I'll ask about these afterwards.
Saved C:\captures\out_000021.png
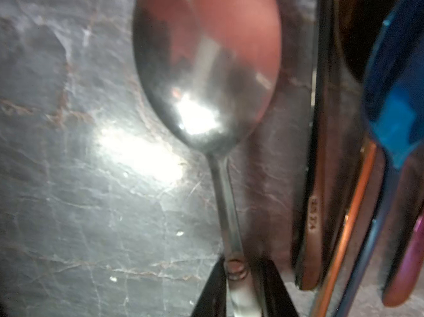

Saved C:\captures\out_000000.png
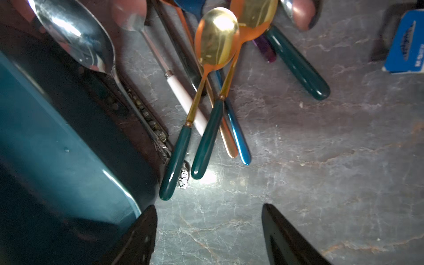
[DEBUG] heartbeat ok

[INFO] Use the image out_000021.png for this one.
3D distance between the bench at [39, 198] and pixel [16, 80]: 0.042 metres
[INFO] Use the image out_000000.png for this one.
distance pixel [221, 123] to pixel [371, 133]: 0.167 metres
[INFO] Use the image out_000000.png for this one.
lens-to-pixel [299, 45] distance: 0.150 metres
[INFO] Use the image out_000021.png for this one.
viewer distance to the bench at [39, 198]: 0.093 metres
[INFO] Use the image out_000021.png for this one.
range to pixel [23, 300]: 0.124 metres
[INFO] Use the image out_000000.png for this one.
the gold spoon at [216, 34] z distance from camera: 0.129 metres
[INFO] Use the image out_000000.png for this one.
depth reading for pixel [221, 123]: 0.165 metres
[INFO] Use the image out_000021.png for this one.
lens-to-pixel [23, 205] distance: 0.096 metres
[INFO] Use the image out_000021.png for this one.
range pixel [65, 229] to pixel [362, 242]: 0.124 metres
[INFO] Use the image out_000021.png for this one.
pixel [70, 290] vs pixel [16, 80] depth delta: 0.043 metres
